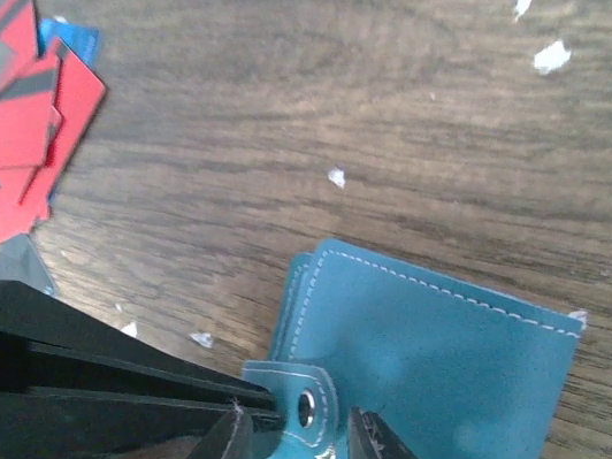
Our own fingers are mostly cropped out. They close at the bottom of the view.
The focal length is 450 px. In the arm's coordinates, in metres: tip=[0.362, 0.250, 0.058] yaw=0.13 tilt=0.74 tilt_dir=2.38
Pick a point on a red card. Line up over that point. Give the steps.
Red card: pixel (12, 23)
Going straight down, the gripper lands at: (336, 422)
Gap right in the picture ~ -0.199 m
Gap up in the picture ~ 0.189 m
Picture right, in the arm's axes = (cos(yaw), sin(yaw)) = (cos(0.13), sin(0.13)) = (0.992, 0.130)
Picture up, in the arm's axes = (-sin(yaw), cos(yaw)) = (-0.130, 0.992)
Move = gap right * picture right + gap up * picture up = -0.199 * (0.992, 0.130) + 0.189 * (-0.130, 0.992) = (-0.222, 0.162) m
Target = tip + move = (0.362, 0.250) + (-0.222, 0.162) = (0.140, 0.412) m
Distance to move = sqrt((-0.222)**2 + 0.162**2) = 0.275 m
Lined up to begin with (within 0.02 m)? 0.275 >= 0.02, so no
